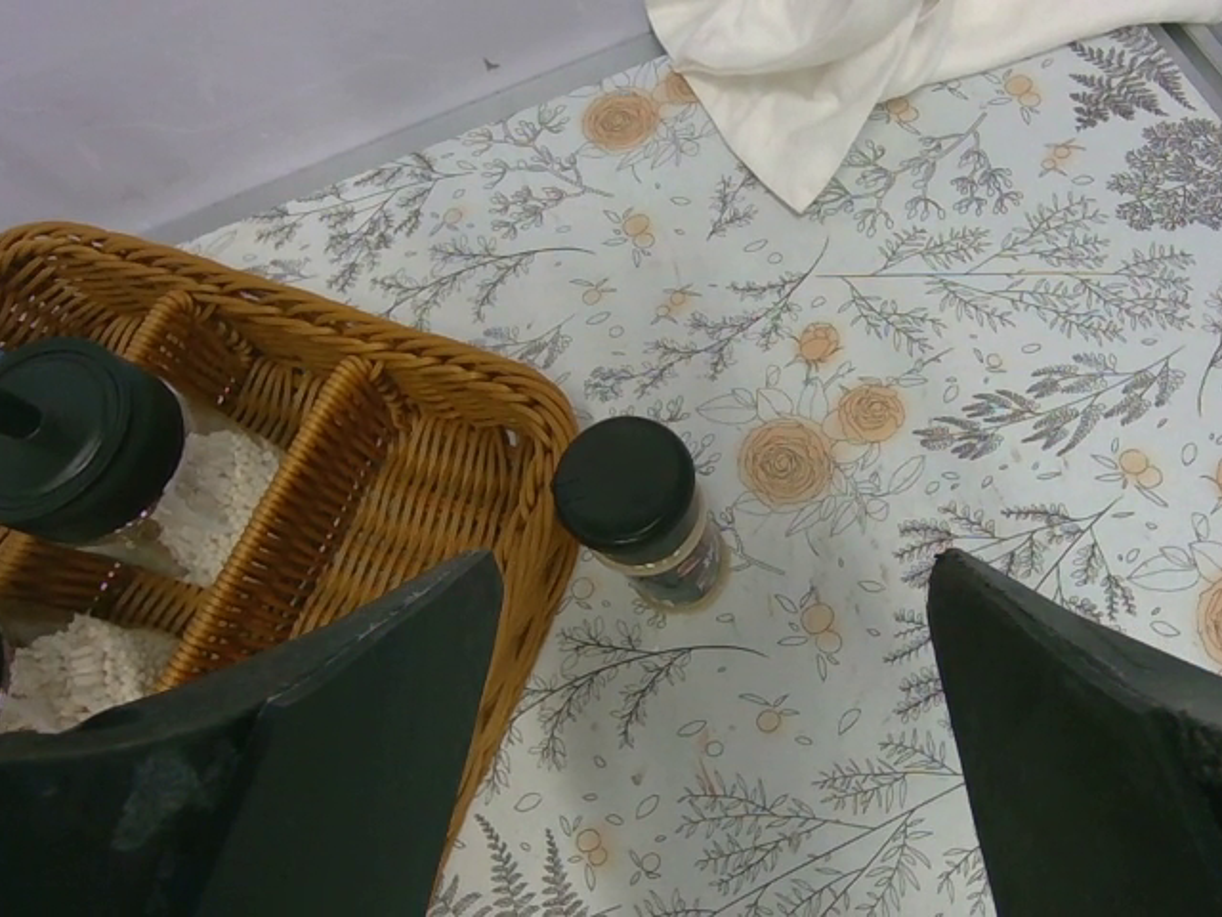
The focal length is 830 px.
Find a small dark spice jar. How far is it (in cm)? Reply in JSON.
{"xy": [631, 511], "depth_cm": 23.1}
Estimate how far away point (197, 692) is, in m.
0.086
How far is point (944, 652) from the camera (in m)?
0.139
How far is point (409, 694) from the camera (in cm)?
10.8
